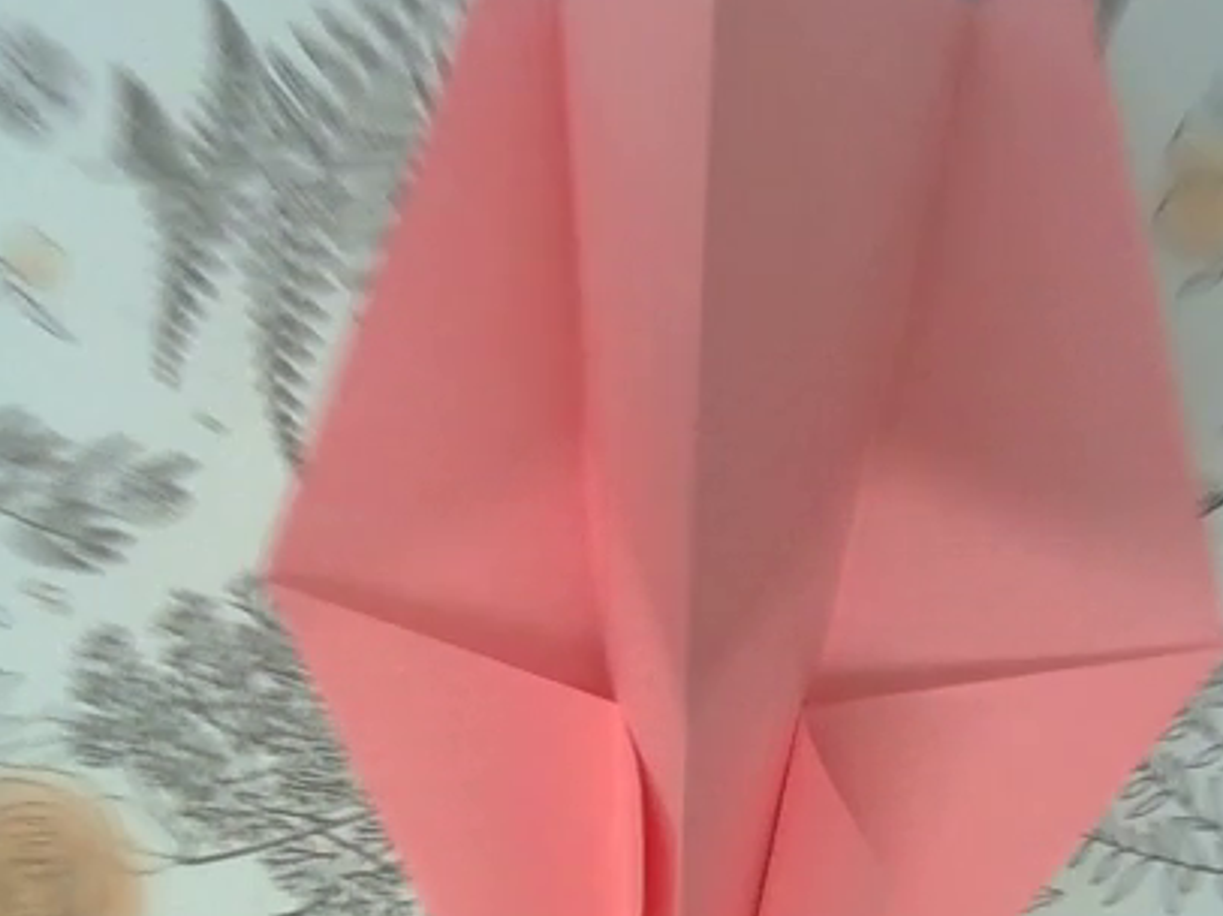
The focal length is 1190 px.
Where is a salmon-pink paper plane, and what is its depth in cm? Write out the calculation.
Pixel: (745, 586)
Endpoints: (326, 700), (1196, 517)
Apparent size = √((1196 − 326)² + (700 − 517)²) = 889 px
Real size ≈ 12.2 cm
Depth = focal length × real size / apparent size = 1190 × 12.2 / 889 = 16.3 cm
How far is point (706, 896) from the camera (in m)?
0.156
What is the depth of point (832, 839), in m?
0.162
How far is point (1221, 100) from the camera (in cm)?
16.9
